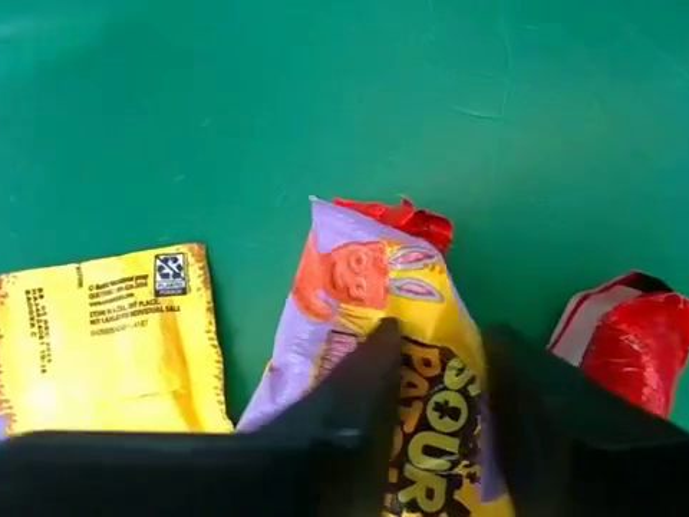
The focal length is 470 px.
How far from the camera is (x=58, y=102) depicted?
14.4 cm

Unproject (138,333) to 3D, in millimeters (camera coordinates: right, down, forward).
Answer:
(-56, 21, 132)

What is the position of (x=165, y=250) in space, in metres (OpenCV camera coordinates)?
(-0.050, -0.002, 0.134)

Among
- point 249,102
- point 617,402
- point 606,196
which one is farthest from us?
point 249,102

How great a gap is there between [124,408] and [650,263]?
0.467 feet

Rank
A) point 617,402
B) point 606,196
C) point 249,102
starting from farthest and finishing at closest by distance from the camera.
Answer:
1. point 249,102
2. point 606,196
3. point 617,402

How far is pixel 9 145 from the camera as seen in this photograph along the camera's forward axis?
148 mm

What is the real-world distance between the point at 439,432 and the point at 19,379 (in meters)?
0.122

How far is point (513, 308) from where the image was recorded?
0.383ft

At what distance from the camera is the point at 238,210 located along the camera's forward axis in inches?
5.22

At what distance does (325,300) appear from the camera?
0.107 metres

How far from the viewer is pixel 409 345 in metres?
0.093

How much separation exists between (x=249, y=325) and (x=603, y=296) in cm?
9.1

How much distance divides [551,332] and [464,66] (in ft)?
0.237

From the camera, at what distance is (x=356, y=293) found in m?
0.102

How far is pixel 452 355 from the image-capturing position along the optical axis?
0.297ft

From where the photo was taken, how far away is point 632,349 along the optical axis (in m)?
0.087

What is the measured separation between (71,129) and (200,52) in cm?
4.6

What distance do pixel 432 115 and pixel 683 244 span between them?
0.071 metres

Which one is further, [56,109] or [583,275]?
[56,109]

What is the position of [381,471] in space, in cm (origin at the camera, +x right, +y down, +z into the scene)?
(0.6, 3.4, 7.4)

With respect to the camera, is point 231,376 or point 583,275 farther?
point 231,376

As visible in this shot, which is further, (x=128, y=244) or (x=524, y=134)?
(x=128, y=244)
